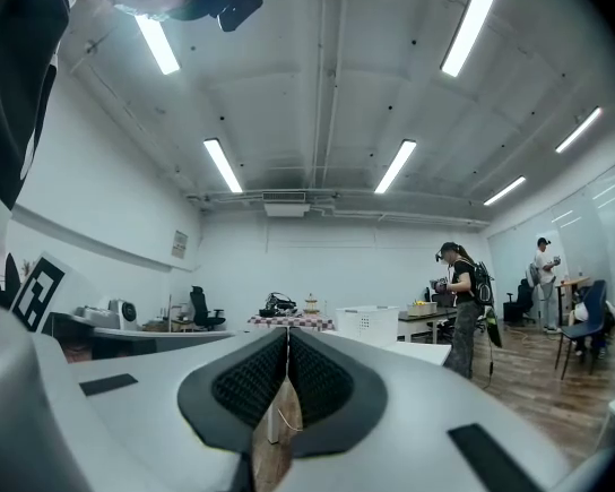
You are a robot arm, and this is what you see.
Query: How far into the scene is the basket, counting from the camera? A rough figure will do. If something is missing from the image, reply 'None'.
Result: Somewhere near 0.8 metres.
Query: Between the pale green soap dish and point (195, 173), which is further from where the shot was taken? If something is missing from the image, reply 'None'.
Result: None
